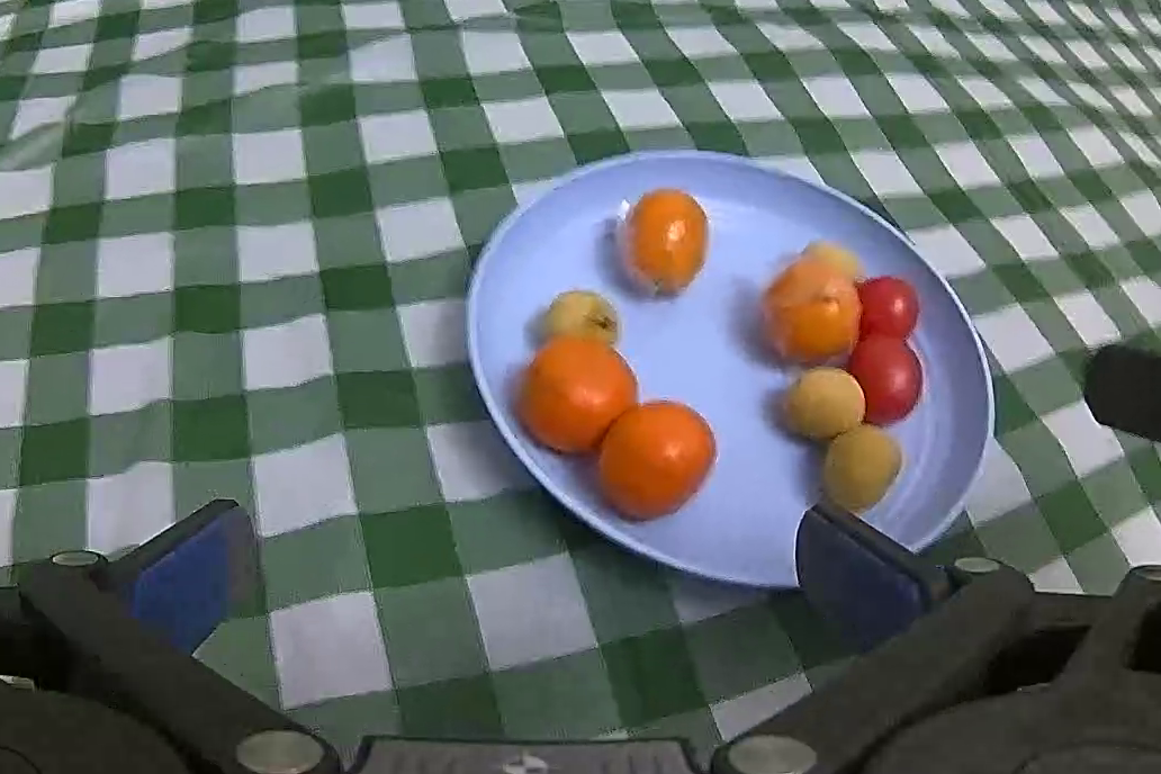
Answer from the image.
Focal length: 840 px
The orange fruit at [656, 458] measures 3.9 centimeters across.
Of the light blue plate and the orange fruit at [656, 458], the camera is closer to the orange fruit.
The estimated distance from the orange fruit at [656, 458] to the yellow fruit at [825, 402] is 7.6 centimeters.
